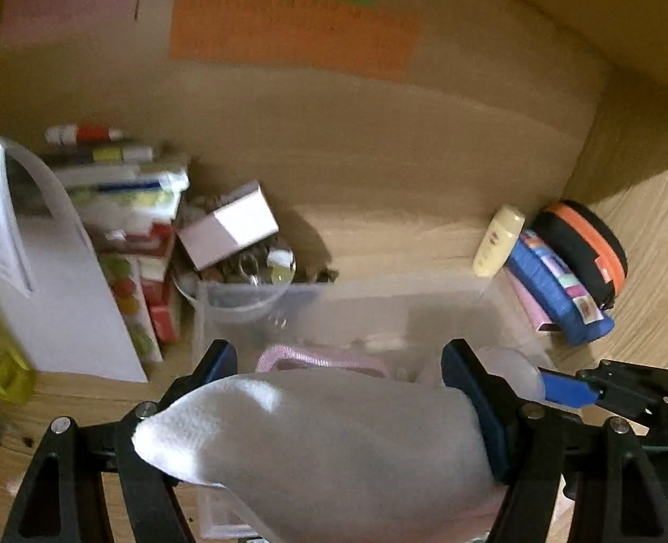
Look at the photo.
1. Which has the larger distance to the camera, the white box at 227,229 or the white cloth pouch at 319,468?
white box
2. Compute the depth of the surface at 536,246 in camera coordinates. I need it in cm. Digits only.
36.6
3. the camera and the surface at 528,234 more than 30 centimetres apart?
yes
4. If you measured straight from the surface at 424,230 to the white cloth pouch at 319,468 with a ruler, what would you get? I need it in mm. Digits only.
352
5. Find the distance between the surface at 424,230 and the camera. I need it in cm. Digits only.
38.7
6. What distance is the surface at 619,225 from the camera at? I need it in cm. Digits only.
31.6
